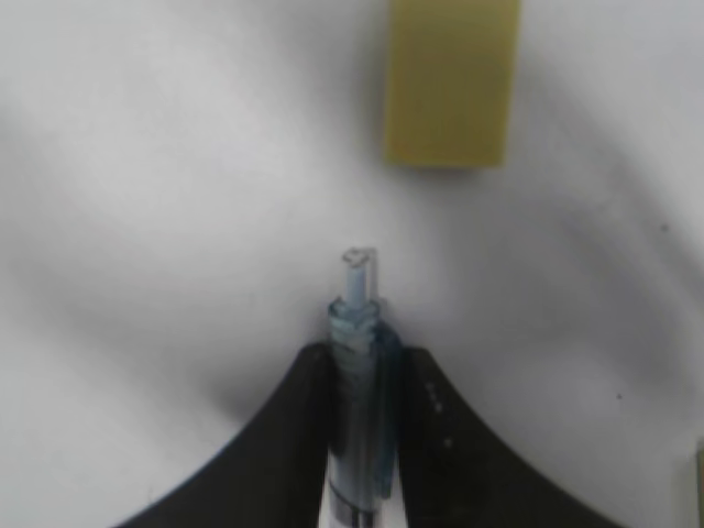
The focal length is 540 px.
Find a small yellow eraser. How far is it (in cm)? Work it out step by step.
Pixel: (453, 46)
Opposite edges: (388, 79), (511, 85)
Size in the image = sqrt((511 - 388)^2 + (85 - 79)^2) = 123 px
Actual size: about 2.0 cm
Depth = focal length * actual size / size in the image = 540 * 2.0 / 123 = 8.8 cm
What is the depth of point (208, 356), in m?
0.119
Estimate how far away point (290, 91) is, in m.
0.101
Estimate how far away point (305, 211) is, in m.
0.108
